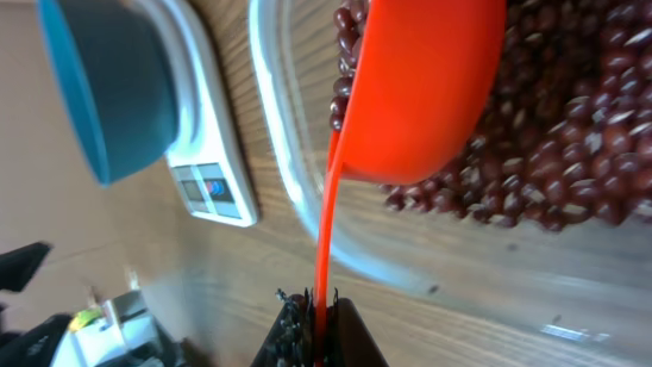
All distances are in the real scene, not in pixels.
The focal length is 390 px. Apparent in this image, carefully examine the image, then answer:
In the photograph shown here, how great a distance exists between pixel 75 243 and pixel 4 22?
0.55m

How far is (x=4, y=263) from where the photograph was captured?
15.97 inches

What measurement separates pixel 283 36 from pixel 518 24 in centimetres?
16.4

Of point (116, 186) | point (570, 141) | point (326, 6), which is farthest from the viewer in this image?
point (116, 186)

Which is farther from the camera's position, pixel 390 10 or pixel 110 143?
pixel 110 143

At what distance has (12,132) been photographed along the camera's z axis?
909 millimetres

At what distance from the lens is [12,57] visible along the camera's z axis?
2.907 ft

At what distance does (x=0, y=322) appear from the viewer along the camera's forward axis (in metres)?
0.41

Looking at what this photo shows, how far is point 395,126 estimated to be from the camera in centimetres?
9.3

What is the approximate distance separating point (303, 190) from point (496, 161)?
173 millimetres

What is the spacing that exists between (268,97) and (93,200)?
1.09 m

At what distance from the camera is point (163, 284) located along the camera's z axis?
78.0 cm

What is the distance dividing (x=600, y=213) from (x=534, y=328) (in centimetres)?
9.3

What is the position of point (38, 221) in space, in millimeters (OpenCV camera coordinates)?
(-721, 94, 970)

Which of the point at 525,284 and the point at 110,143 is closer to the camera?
the point at 525,284

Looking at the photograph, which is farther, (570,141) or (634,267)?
(634,267)

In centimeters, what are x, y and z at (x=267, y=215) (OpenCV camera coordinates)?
(-5.1, 2.7, 33.8)

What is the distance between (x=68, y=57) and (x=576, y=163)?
0.43 metres

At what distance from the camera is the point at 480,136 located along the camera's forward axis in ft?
0.41

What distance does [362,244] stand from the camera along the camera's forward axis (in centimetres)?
24.5

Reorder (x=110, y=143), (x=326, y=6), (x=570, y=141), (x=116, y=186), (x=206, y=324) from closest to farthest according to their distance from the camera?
1. (x=570, y=141)
2. (x=326, y=6)
3. (x=110, y=143)
4. (x=206, y=324)
5. (x=116, y=186)

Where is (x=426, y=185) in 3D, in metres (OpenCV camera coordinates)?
(0.036, 0.001, 0.138)

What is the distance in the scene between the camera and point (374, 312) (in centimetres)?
25.6
